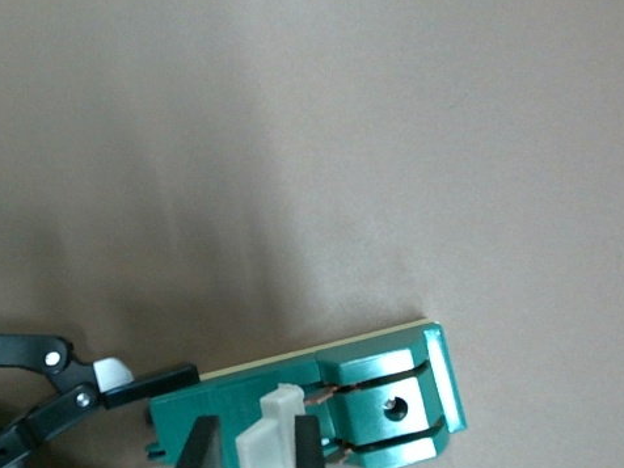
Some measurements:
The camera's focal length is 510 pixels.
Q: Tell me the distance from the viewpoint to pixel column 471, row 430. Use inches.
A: 8.8 in
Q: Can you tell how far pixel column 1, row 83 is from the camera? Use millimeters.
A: 225 mm
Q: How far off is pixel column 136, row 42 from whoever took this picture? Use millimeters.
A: 230 mm
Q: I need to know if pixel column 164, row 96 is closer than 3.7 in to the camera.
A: No
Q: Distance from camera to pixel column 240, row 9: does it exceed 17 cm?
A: Yes
